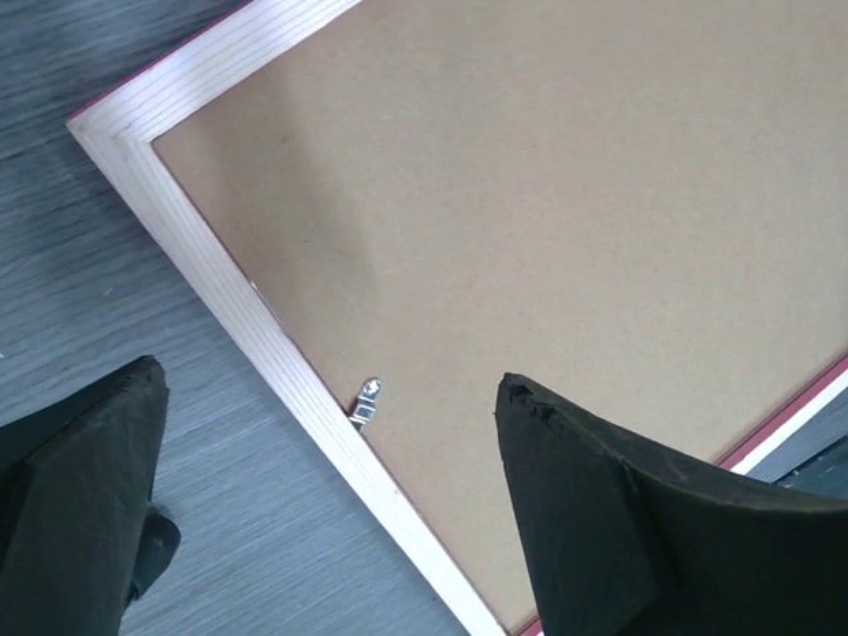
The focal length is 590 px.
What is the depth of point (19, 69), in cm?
15.3
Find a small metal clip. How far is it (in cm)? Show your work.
Pixel: (368, 395)
Edge pixels: (356, 429), (375, 378)
Apparent size = sqrt((375 - 356)^2 + (429 - 378)^2) = 54 px
True size ≈ 2.1 cm
Depth = focal length * true size / apparent size = 590 * 2.1 / 54 = 22.9 cm
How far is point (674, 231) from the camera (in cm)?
26.4
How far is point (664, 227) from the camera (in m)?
0.261
